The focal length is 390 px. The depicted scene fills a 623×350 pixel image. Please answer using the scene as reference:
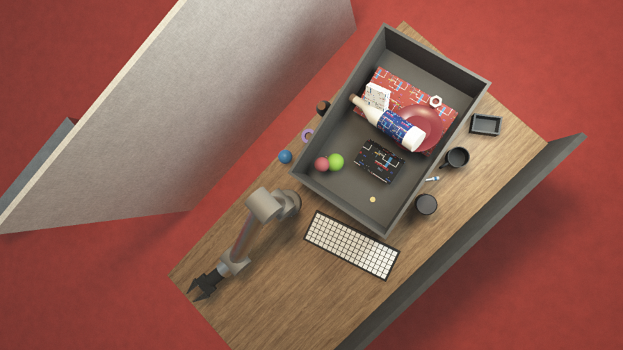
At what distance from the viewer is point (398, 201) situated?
59.02 inches

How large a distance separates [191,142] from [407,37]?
101.1cm

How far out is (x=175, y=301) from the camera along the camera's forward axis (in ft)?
7.962

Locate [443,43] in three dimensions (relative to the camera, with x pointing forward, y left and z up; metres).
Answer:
(2.138, -0.714, 0.714)

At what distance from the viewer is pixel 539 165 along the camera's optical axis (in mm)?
1255

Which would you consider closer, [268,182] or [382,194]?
[382,194]

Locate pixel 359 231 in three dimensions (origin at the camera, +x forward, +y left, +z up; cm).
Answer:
(151.6, -18.3, -21.8)

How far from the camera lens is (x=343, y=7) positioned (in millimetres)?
1883

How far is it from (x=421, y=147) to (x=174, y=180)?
1187mm

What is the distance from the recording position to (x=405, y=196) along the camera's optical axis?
1495 millimetres

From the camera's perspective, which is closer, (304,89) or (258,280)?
(258,280)

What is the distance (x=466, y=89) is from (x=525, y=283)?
3.929 ft

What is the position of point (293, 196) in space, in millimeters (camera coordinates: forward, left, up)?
(1551, 70, -86)

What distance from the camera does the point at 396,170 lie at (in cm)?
142.8

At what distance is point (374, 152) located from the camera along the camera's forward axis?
144.2 centimetres

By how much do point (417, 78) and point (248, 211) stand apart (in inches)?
33.40

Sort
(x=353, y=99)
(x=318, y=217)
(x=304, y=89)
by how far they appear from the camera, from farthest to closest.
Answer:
(x=304, y=89), (x=318, y=217), (x=353, y=99)

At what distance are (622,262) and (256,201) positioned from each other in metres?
1.875

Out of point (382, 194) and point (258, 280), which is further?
point (258, 280)

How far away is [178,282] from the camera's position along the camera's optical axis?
5.519ft

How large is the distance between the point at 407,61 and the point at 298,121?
0.912 meters

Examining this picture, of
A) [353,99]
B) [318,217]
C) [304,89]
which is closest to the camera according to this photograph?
[353,99]

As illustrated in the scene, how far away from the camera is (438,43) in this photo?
2.144 m
